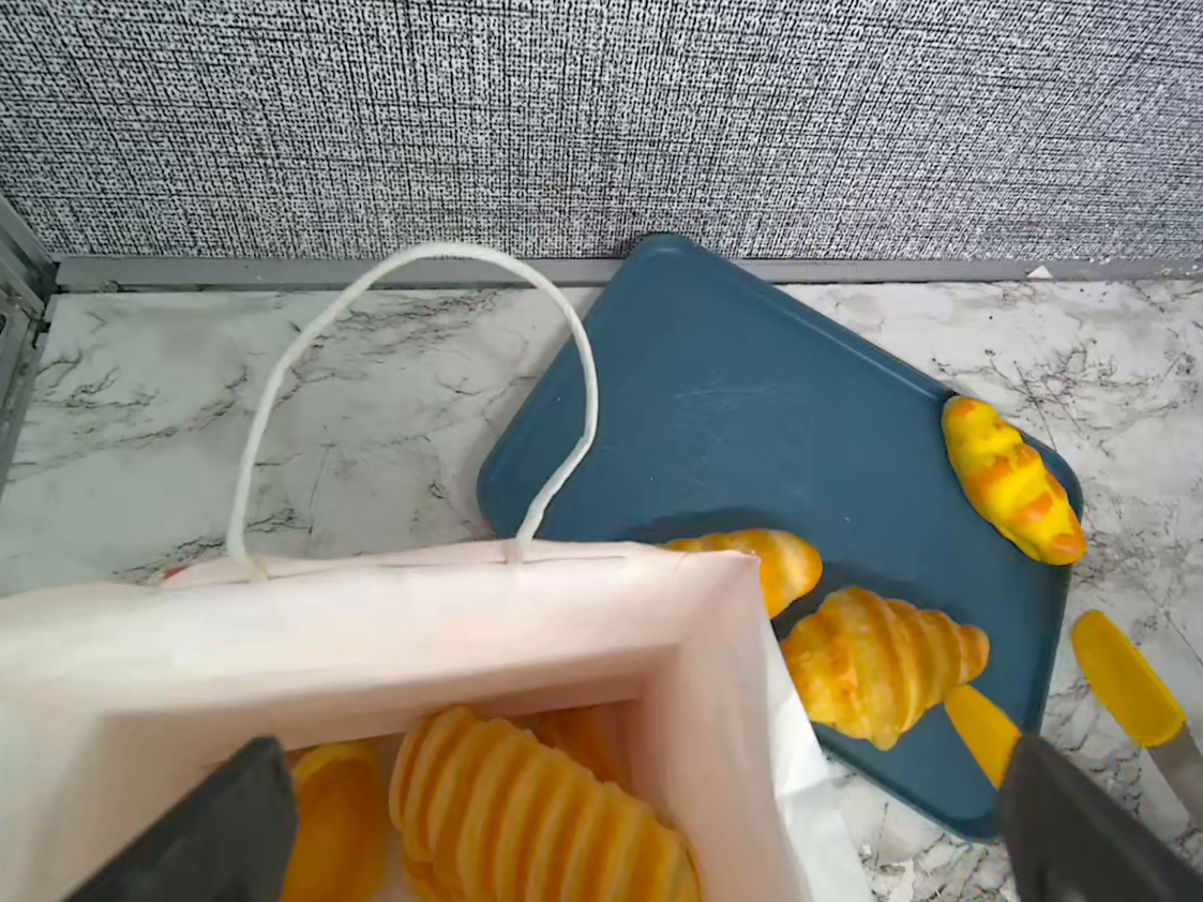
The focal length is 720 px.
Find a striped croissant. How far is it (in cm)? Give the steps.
Position in the image: (877, 656)
Edge pixels: (791, 631), (946, 696)
Apparent size = √((946 - 791)² + (696 - 631)²) = 168 px
Actual size ≈ 9.0 cm
Depth = focal length · actual size / apparent size = 720 · 9.0 / 168 = 38.6 cm
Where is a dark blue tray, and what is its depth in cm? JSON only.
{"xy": [770, 423], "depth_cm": 50.9}
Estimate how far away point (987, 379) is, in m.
0.564
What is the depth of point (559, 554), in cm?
20.2
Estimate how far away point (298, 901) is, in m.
0.310
